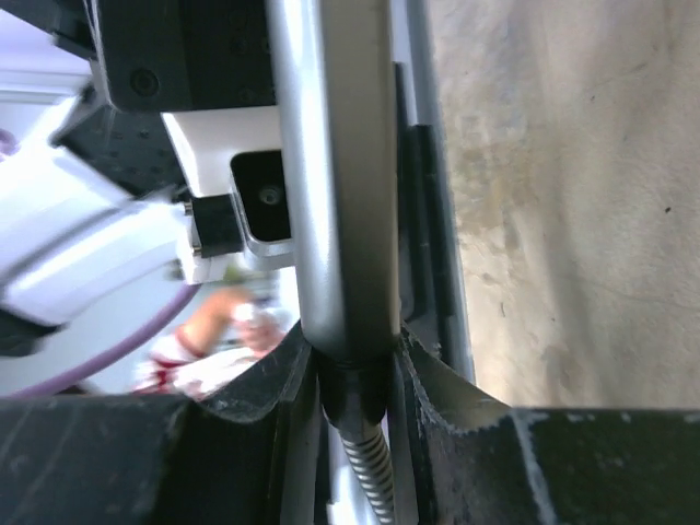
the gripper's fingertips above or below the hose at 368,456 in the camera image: Above.
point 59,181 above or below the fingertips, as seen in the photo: Above.
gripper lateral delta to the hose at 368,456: Right 0.4 centimeters.
